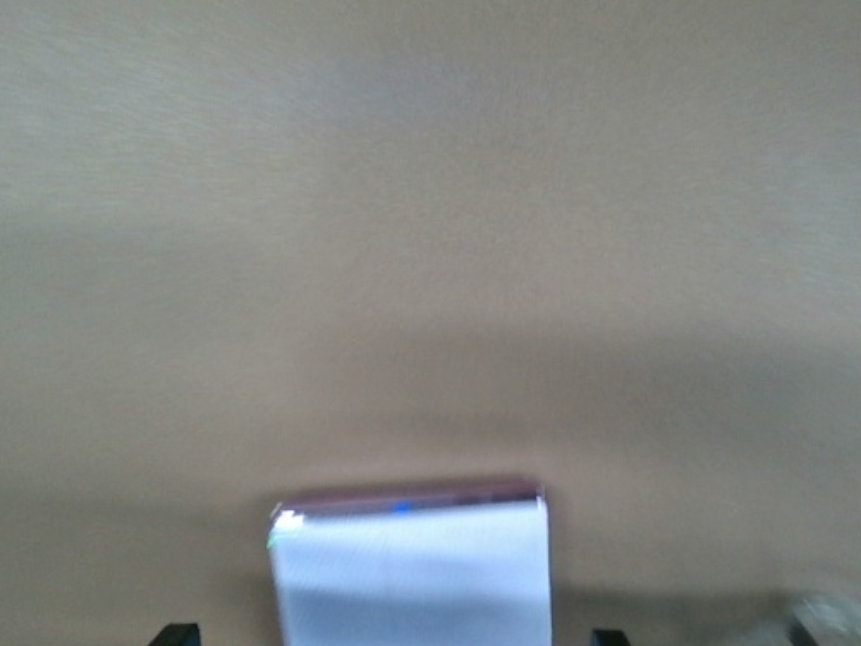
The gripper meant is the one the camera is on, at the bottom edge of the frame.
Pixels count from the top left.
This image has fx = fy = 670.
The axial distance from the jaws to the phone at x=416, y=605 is 0.020 meters.
